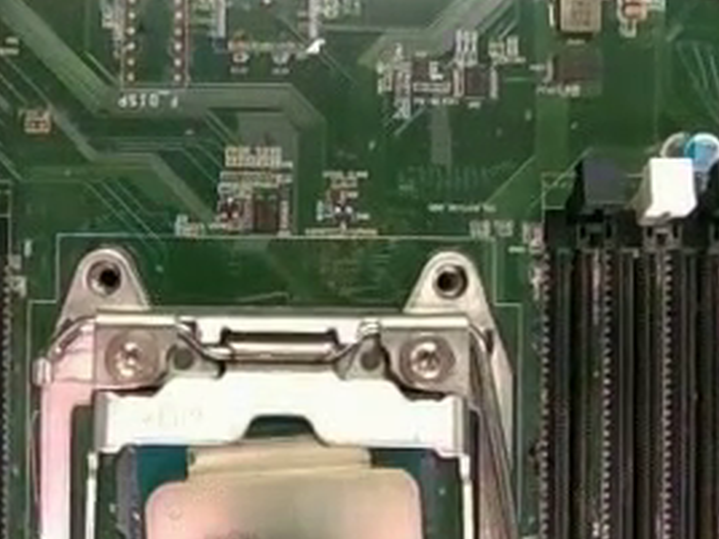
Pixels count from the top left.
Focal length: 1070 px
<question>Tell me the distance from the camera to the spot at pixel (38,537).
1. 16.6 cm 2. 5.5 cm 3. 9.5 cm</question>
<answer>1</answer>
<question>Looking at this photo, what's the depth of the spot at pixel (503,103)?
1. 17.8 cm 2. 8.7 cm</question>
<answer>1</answer>
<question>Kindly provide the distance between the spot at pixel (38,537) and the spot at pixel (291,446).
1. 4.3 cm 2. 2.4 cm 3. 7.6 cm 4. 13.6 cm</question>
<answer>1</answer>
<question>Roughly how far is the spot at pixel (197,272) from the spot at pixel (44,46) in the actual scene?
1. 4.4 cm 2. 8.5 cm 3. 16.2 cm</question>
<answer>1</answer>
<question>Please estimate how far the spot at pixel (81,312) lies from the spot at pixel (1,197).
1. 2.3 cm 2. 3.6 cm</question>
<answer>1</answer>
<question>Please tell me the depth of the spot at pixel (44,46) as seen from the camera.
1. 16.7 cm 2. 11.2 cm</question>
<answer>1</answer>
